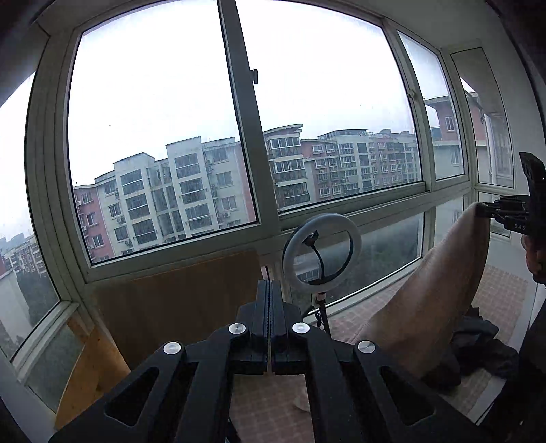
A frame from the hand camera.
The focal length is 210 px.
Which has more distance from the camera: the spot at column 250, row 215 or the spot at column 398, row 280?
1) the spot at column 398, row 280 2) the spot at column 250, row 215
1

How far does the spot at column 179, row 287 lie from the point of view of this shot?
1) 35.3 cm 2) 76.3 cm 3) 112.2 cm 4) 51.9 cm
4

Not the pixel distance, the real one: how far is the spot at column 203, row 239 from the spot at column 398, row 280?
1) 90.3 cm 2) 643.5 cm 3) 334.4 cm 4) 173.8 cm
1

If I'm looking through this camera, how far away is the spot at column 230, row 163?
1) 55.7 cm 2) 83.3 cm
1

